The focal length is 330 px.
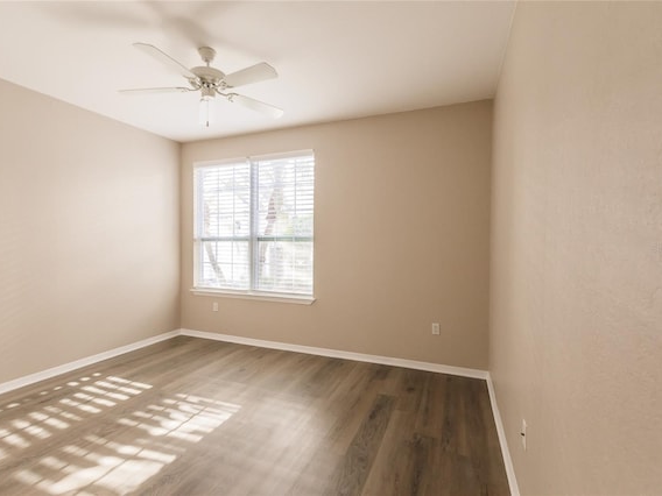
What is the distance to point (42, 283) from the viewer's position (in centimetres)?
301

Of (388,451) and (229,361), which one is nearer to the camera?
(388,451)

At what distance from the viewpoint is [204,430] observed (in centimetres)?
226

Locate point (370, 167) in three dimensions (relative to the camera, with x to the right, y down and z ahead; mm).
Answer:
(415, -878, 3586)

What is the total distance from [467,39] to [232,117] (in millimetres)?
2401

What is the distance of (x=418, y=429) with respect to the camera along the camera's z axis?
91.2 inches

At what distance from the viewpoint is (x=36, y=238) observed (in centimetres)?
297

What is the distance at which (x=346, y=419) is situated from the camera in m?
2.43

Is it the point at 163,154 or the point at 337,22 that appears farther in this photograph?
the point at 163,154

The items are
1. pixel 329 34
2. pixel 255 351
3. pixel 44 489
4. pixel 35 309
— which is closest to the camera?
pixel 44 489

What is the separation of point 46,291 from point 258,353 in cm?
218

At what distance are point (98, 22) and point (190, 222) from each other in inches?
109

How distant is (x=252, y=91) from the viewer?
9.75 ft

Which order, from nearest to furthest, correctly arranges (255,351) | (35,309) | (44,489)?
(44,489) < (35,309) < (255,351)

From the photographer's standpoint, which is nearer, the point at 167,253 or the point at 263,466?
the point at 263,466

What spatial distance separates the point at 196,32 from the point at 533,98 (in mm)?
2076

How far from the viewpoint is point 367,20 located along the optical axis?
2061 mm

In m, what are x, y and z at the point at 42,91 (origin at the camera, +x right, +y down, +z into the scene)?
(-2.67, -1.45, 2.95)

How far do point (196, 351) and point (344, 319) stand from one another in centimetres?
182

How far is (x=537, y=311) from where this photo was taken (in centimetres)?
133

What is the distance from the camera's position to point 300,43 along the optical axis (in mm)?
2287

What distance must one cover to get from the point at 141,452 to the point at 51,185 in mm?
2633

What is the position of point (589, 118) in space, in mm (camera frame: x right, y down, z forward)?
(650, -328, 855)
